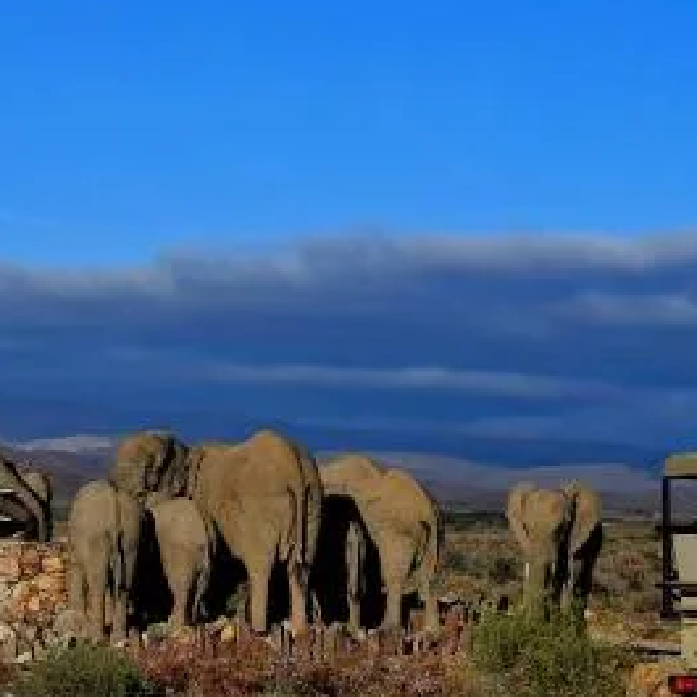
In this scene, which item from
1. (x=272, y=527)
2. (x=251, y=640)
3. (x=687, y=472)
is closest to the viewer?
(x=687, y=472)

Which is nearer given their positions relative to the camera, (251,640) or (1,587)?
(251,640)

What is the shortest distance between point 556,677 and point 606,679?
0.40 meters

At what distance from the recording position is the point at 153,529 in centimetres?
2646

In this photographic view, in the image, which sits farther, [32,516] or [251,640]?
[32,516]

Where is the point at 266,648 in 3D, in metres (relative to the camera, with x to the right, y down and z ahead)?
(-0.83, 3.07, 22.16)

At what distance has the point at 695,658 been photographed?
1877 cm

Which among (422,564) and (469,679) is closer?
(469,679)

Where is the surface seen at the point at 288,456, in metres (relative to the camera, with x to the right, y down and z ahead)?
(-0.76, 1.36, 27.20)

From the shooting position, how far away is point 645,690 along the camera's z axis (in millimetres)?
20805

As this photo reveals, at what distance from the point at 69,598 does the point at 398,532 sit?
4.69m

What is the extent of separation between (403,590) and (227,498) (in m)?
2.83

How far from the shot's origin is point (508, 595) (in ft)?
110

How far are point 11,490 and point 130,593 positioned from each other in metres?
5.64

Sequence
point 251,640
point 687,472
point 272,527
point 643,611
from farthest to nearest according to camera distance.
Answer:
point 643,611 > point 272,527 > point 251,640 > point 687,472

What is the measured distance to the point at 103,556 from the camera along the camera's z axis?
25.2 meters

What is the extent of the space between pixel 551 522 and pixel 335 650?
855 centimetres

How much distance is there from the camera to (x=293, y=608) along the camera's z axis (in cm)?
2725

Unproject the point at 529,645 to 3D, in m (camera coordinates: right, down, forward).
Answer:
(1.49, 2.43, 17.74)

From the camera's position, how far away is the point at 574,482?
32.2m

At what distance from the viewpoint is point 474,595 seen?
33.2 meters

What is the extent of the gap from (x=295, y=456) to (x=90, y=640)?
5764mm

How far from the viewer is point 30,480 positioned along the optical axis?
31605 mm
